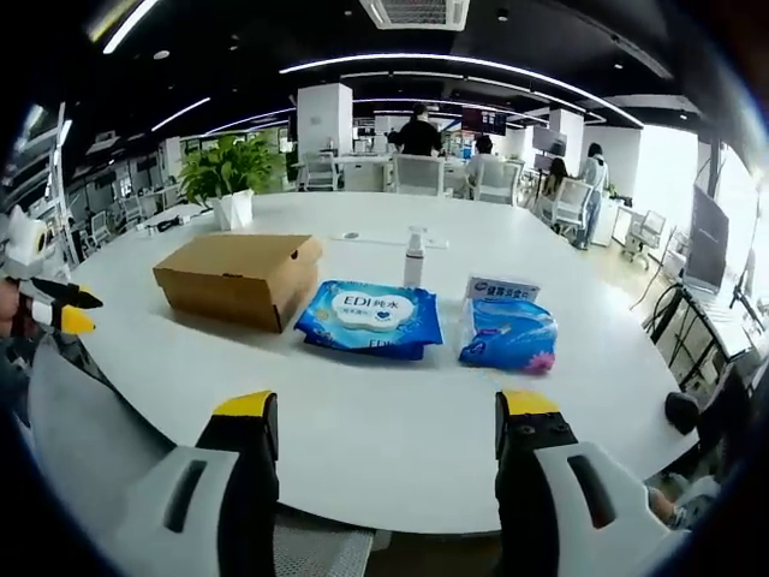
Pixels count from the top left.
Judging from the image, the blue wet-wipe pack near (362, 317) is about eighteen centimetres long.
For the potted plant near (222, 174) versus the blue wet-wipe pack near (362, 317), the deeper object is the potted plant.
In this image, the depth of the cardboard box near (246, 279) is roughly thirty centimetres.
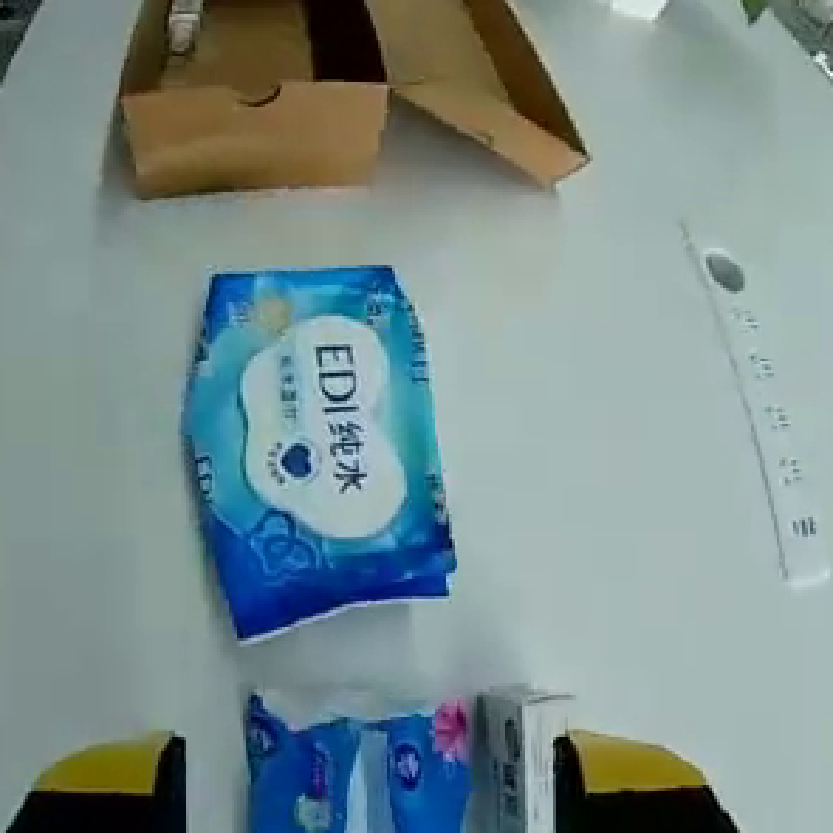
For the brown cardboard shoe box versus the blue wipes pack near (306, 399), the deeper object is the brown cardboard shoe box.
In this image, the depth of the white power strip is roughly forty centimetres.
